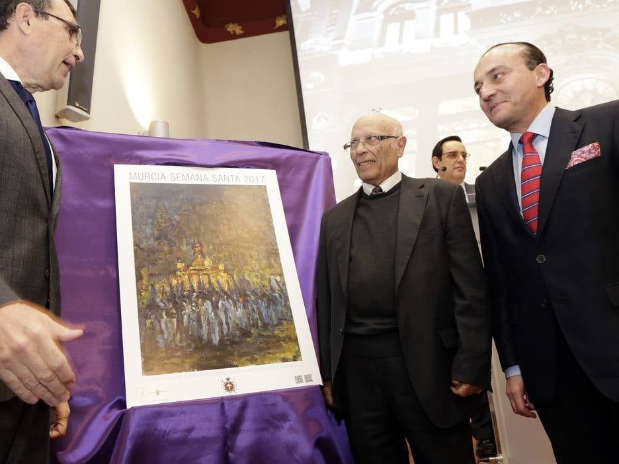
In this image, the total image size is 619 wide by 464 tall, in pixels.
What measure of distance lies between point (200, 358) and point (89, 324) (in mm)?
338

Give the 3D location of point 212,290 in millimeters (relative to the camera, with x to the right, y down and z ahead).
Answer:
(-306, 185, 1627)

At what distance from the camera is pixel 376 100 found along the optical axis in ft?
14.4

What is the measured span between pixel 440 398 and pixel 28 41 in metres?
1.39

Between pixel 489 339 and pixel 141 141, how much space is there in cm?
128

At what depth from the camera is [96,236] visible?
1583 mm

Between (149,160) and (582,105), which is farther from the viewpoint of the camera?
(582,105)

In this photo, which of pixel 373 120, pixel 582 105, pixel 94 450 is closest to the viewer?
pixel 94 450

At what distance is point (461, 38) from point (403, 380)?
360cm

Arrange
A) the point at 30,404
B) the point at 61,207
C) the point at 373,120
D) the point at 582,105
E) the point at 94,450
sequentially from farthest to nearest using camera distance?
the point at 582,105 > the point at 373,120 > the point at 61,207 > the point at 94,450 > the point at 30,404

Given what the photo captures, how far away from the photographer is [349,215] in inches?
71.0

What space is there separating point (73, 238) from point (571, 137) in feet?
4.68

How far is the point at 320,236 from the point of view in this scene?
6.20 ft

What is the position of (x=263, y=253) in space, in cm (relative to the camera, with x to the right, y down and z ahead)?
(-16, 7, 176)

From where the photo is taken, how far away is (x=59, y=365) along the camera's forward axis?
0.66m

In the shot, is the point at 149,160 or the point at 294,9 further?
the point at 294,9

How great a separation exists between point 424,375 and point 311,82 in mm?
3417

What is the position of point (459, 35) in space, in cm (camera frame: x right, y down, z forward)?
(121, -160, 436)

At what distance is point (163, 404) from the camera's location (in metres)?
1.41

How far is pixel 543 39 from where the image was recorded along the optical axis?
14.0 feet

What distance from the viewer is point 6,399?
84cm

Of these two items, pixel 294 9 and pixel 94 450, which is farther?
pixel 294 9

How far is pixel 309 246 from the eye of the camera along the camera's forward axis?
1.92 m
